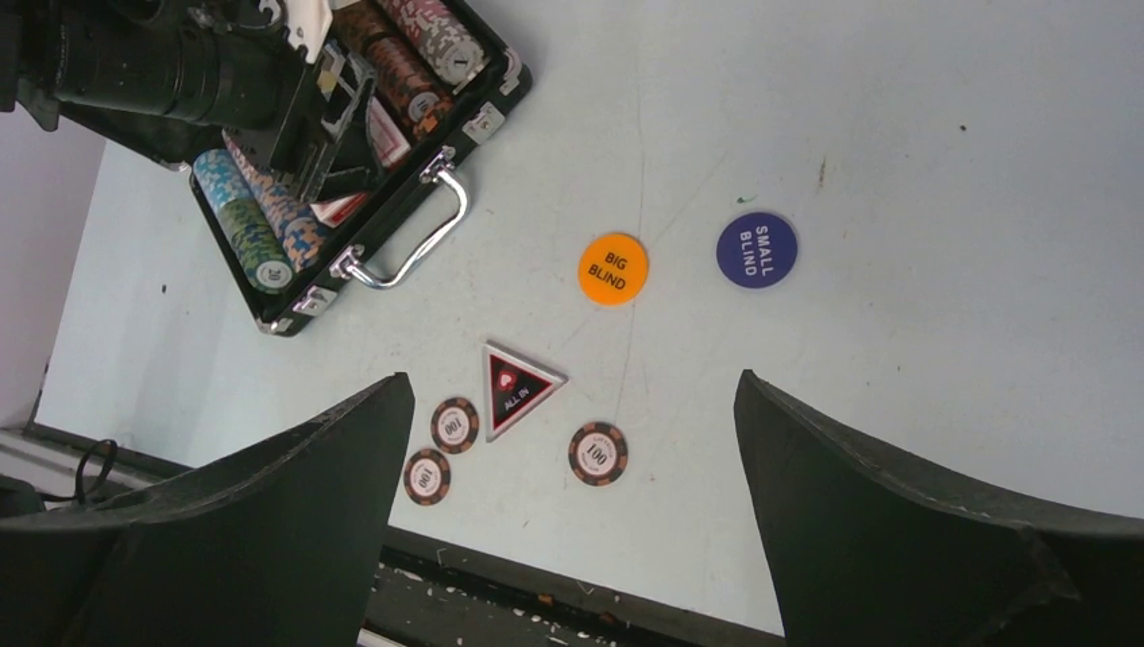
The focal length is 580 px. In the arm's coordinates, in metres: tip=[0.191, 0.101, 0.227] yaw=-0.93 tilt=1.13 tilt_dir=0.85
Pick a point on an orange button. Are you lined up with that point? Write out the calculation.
Orange button: at (613, 262)
Going straight down, the gripper lands at: (724, 415)
Error right in the picture ≈ -0.067 m
Error up in the picture ≈ 0.102 m
Picture right, in the arm's axes = (cos(yaw), sin(yaw)) = (cos(-0.93), sin(-0.93)) = (0.598, -0.802)
Picture up, in the arm's axes = (-sin(yaw), cos(yaw)) = (0.802, 0.598)
Move = error right · picture right + error up · picture up = -0.067 · (0.598, -0.802) + 0.102 · (0.802, 0.598) = (0.042, 0.115) m
Goal = tip + move = (0.191, 0.101) + (0.042, 0.115) = (0.233, 0.216) m
Distance to move = √(0.042² + 0.115²) = 0.122 m
Lined up (within 0.02 m)? 0.122 ≥ 0.02, so no
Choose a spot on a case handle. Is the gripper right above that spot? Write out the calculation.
Case handle: at (347, 268)
Going straight down, the gripper lands at: (724, 415)
Error right in the picture ≈ -0.275 m
Error up in the picture ≈ 0.115 m
Picture right, in the arm's axes = (cos(yaw), sin(yaw)) = (cos(-0.93), sin(-0.93)) = (0.598, -0.802)
Picture up, in the arm's axes = (-sin(yaw), cos(yaw)) = (0.802, 0.598)
Move = error right · picture right + error up · picture up = -0.275 · (0.598, -0.802) + 0.115 · (0.802, 0.598) = (-0.072, 0.289) m
Goal = tip + move = (0.191, 0.101) + (-0.072, 0.289) = (0.119, 0.390) m
Distance to move = √((-0.072)² + 0.289²) = 0.298 m
Lined up (within 0.02 m)? 0.298 ≥ 0.02, so no
